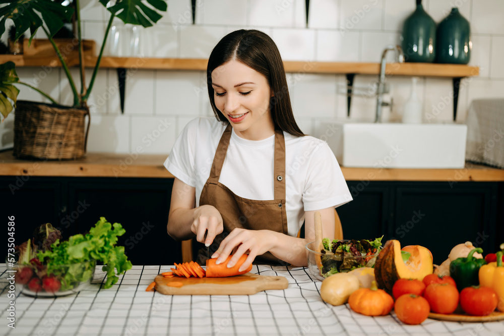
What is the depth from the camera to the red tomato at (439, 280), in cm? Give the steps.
Edge pixels: (422, 280), (454, 281)
Actual span across the line of sight ≈ 6.3 cm
Span in the image = √((454 - 422)² + (281 - 280)²) = 32 px
Focal length ≈ 430 px
Distance from the camera = focal length · actual span / span in the image = 430 · 6.3 / 32 = 84.7 cm
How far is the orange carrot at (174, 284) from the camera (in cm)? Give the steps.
Edge pixels: (166, 284), (183, 284)
Actual span across the line of sight ≈ 3.5 cm
Span in the image = 183 - 166 = 17 px
Distance from the camera = focal length · actual span / span in the image = 430 · 3.5 / 17 = 88.5 cm
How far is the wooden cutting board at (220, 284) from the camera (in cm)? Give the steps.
Edge pixels: (154, 286), (288, 282)
Actual span across the line of sight ≈ 28.5 cm
Span in the image = √((288 - 154)² + (286 - 282)²) = 134 px
Distance from the camera = focal length · actual span / span in the image = 430 · 28.5 / 134 = 91.5 cm
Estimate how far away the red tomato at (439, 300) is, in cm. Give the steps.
Edge pixels: (423, 296), (459, 296)
Actual span across the line of sight ≈ 6.6 cm
Span in the image = 459 - 423 = 36 px
Distance from the camera = focal length · actual span / span in the image = 430 · 6.6 / 36 = 78.8 cm
